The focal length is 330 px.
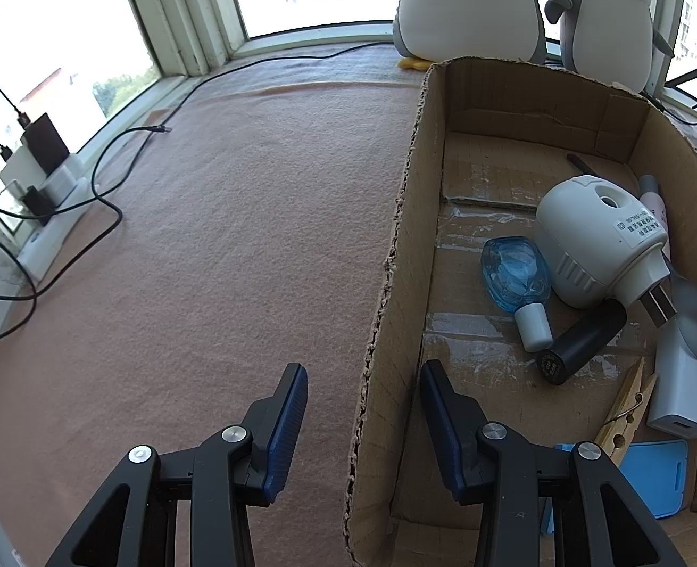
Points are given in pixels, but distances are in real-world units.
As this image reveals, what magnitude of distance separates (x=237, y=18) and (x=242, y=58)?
0.081 m

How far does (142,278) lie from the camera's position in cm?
18.9

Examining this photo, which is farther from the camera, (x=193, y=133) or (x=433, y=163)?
(x=193, y=133)

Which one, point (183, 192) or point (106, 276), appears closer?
point (106, 276)

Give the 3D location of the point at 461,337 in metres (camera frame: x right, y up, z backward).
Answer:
(0.048, -0.023, -0.133)

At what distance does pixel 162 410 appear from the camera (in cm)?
13.7

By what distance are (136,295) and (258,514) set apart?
15.3 cm

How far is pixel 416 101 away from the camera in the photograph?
0.839 ft

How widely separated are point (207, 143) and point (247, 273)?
0.181 m

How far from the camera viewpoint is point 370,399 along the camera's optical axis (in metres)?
0.070

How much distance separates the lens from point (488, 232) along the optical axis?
0.160 m

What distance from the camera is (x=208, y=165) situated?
24.7 cm

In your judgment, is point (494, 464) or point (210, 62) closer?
point (494, 464)

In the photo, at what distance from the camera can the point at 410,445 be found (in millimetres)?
112

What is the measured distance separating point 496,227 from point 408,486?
13.3cm

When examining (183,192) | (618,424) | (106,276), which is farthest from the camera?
(183,192)

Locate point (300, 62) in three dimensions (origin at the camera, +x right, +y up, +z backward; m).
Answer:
(-0.069, 0.305, -0.373)

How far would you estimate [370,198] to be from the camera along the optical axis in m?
0.192

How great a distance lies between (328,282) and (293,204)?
0.066 metres

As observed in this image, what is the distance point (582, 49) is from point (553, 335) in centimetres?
36.1

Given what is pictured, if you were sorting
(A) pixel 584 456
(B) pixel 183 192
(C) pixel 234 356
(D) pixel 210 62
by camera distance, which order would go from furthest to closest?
(D) pixel 210 62 → (B) pixel 183 192 → (C) pixel 234 356 → (A) pixel 584 456

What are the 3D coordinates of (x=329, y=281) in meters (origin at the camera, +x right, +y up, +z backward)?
(-0.009, 0.001, -0.163)

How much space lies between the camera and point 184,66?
0.413 m
